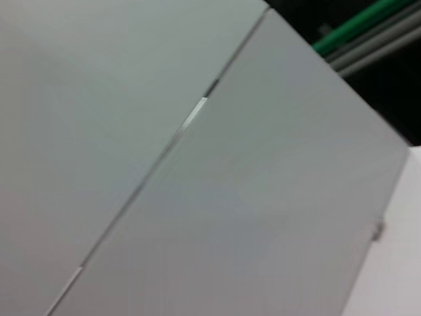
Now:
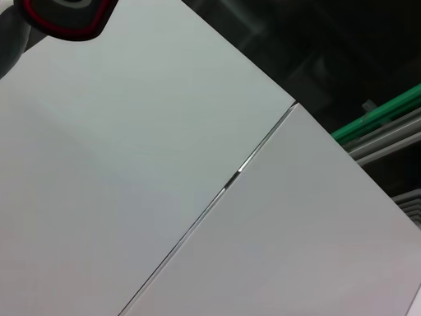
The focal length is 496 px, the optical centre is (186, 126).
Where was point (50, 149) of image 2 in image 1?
[19, 63]
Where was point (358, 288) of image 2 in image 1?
[337, 188]
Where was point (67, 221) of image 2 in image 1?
[46, 138]
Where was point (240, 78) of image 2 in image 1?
out of view
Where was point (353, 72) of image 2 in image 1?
out of view
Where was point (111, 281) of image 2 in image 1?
[97, 195]
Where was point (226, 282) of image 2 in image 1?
[212, 190]
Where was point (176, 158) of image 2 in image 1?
[153, 69]
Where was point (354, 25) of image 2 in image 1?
out of view
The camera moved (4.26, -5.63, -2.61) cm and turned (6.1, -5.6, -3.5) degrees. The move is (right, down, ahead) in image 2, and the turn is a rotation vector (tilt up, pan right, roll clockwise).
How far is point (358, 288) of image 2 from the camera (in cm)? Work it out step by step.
Match in image 1: (337, 188)
Lens distortion: small
With the camera's turn undone = (337, 188) rotated by (-6.1, 5.6, 3.5) degrees = (390, 257)
Disparity in x = 390 - 358 = 32 px
Pixels from centre = 390 - 186 = 204 px
Depth = (focal length × move right - pixels from centre × move ahead) / disparity = (496 × 4.26 - 204 × (-2.61)) / 32 = (2112.96 - (-532.44)) / 32 = 2645.4 / 32 = 82.7 cm
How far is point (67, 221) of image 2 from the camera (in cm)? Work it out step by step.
Match in image 1: (46, 138)
Lens distortion: small
With the camera's turn undone = (46, 138) rotated by (-6.1, 5.6, 3.5) degrees = (94, 183)
Disparity in y = 183 - 221 = -38 px
Pixels from centre = 183 - 126 = 57 px
Depth = (focal length × move down - pixels from centre × move ahead) / disparity = (496 × (-5.63) - 57 × (-2.61)) / (-38) = (-2792.48 - (-148.77)) / (-38) = -2643.71 / (-38) = 69.6 cm
